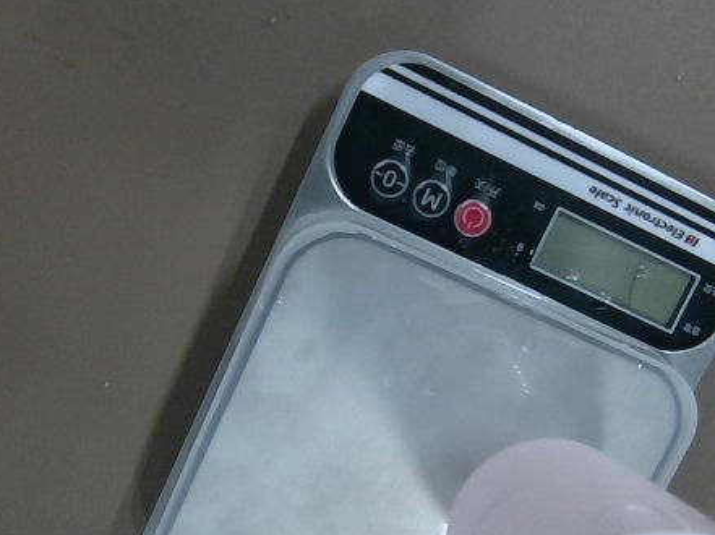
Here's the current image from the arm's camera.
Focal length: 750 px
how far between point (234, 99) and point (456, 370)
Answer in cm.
11.3 centimeters.
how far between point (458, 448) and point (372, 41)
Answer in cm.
13.3 centimeters.
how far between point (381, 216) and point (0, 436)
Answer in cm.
15.3 centimeters.
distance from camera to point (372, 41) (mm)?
248 millimeters.
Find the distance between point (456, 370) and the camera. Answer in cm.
22.7 centimeters.
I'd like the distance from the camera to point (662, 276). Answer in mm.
242 millimeters.
